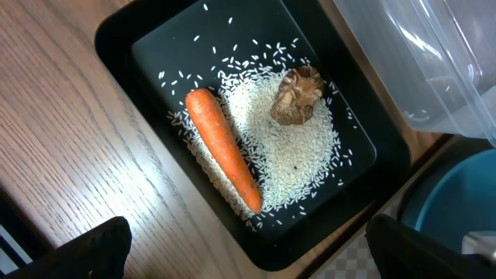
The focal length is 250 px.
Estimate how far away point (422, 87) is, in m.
0.228
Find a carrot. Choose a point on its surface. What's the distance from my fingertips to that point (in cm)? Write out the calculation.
Where the fingertips would meet: pixel (247, 229), depth ≈ 9.5 cm
Carrot: pixel (204, 108), depth ≈ 22.7 cm
Forward = object depth − fingertip depth = 22.7 − 9.5 = 13.2 cm
Right of the fingertips ≈ -4.0 cm
Down from the fingertips ≈ -6.2 cm
Distance = √(forward² + right² + down²) = √(13.2² + (-4.0)² + (-6.2)²) = 15.1 cm
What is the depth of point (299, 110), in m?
0.245
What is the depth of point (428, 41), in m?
0.192
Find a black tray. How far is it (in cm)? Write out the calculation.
Pixel: (145, 45)
Edges: (175, 157), (340, 39)
Span in the image = √((340 − 175)² + (157 − 39)²) = 203 px
Physical span ≈ 19.5 cm
Depth = focal length × physical span ÷ span in the image = 250 × 19.5 ÷ 203 = 24.0 cm
